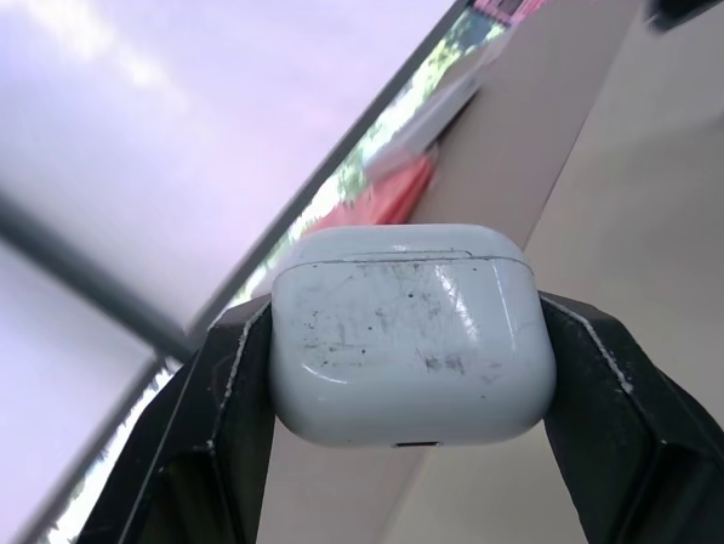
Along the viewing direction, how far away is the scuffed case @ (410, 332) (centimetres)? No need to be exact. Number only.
8
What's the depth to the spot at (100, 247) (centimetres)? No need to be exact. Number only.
72
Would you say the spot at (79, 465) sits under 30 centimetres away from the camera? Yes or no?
no
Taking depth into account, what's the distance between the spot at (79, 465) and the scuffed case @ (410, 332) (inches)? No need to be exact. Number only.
30
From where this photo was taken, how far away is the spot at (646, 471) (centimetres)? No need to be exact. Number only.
6
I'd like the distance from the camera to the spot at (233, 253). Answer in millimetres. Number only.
792
